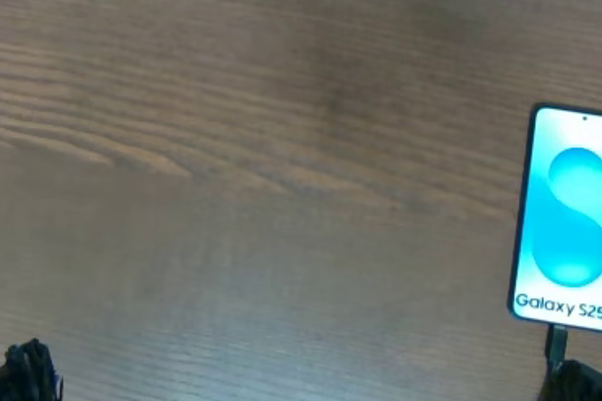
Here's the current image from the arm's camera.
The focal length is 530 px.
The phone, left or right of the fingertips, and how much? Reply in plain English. Best guess: 20.0 cm right.
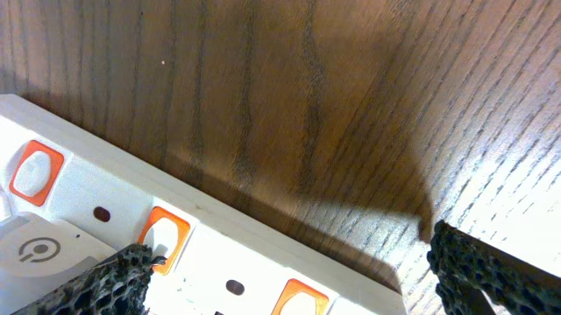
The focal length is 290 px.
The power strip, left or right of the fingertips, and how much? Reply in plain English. Best guess: 1.4 cm left.
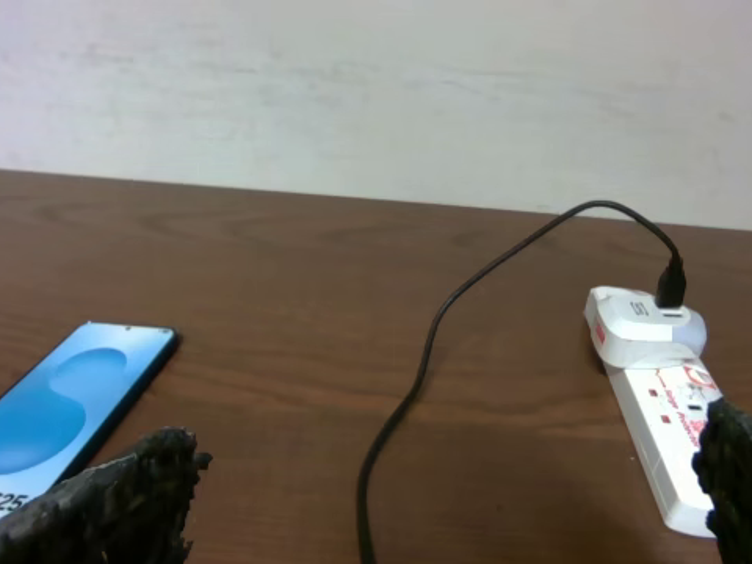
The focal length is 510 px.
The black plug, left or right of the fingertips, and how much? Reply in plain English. Best guess: 17.1 cm right.
